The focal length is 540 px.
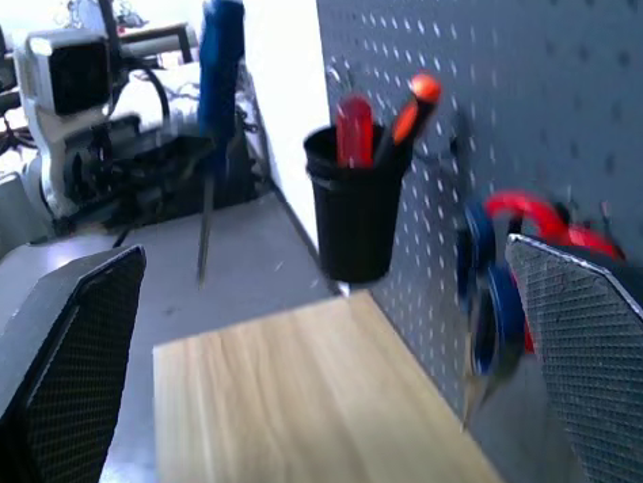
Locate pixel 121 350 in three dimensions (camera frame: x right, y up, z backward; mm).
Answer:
(-33, -18, -86)

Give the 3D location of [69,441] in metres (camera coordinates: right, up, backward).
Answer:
(-0.032, -0.026, -0.067)

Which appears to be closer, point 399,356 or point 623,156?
point 623,156

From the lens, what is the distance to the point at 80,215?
348mm

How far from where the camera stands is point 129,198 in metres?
0.35

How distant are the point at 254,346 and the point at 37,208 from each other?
357 millimetres

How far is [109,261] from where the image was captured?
0.09 meters

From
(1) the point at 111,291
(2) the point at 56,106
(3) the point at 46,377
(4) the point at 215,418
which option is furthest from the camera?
(4) the point at 215,418

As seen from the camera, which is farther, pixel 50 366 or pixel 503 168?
pixel 503 168

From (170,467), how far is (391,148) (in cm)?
36.5

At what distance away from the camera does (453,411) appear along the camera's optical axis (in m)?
0.53

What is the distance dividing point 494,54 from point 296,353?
422 mm

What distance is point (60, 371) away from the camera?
0.07 metres

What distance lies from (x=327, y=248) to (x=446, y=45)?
17.8cm

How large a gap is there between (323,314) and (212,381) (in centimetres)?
16.9

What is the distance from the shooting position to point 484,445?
47.8cm

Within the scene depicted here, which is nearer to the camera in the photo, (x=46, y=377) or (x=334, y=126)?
(x=46, y=377)

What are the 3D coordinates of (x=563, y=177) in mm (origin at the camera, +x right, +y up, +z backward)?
(126, 34, -287)

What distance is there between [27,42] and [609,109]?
30.9cm

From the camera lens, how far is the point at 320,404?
0.56 m

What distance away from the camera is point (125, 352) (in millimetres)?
88

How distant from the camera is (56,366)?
0.209 ft

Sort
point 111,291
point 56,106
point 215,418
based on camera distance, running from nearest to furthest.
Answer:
point 111,291 → point 56,106 → point 215,418
